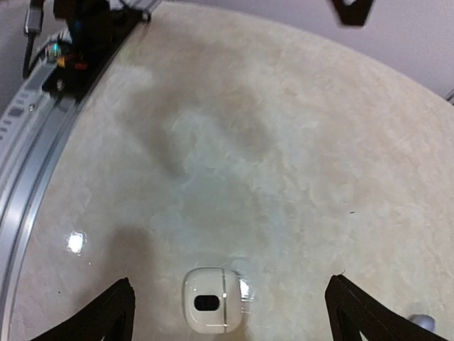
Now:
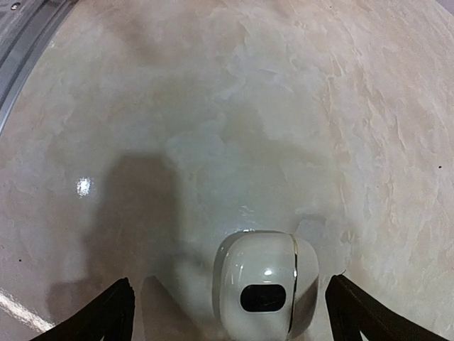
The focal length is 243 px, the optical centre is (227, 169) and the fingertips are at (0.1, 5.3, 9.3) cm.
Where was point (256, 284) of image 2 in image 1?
[202, 295]
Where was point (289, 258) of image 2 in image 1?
[220, 281]
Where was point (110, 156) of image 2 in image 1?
[116, 227]
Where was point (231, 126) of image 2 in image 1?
[187, 207]
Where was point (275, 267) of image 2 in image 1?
[212, 285]
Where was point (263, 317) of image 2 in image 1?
[208, 314]
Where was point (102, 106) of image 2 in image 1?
[109, 195]
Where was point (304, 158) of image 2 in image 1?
[234, 223]
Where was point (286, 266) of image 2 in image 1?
[219, 285]
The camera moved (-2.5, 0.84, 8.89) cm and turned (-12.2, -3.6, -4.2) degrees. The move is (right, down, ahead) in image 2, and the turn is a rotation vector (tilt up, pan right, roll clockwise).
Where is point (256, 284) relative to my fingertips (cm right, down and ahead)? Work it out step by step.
Match in image 1: (202, 295)
Lens distortion: too large to triangulate
Depth by eye ≈ 9.0 cm
Right of the camera ≈ 1.2 cm
Down from the camera ≈ 4.6 cm
From the fingertips = (right, down, depth) − fingertips = (1.2, 4.6, 9.0) − (0.1, 5.3, 9.3) = (1.1, -0.7, -0.3) cm
Between the fingers? yes
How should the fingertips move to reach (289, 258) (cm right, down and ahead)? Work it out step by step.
Match in image 1: (220, 281)
Lens distortion: too large to triangulate
Depth by eye ≈ 9.4 cm
Right of the camera ≈ 2.6 cm
Down from the camera ≈ 3.7 cm
From the fingertips = (right, down, depth) − fingertips = (2.6, 3.7, 9.4) − (0.1, 5.3, 9.3) = (2.5, -1.6, 0.1) cm
Between the fingers? maybe
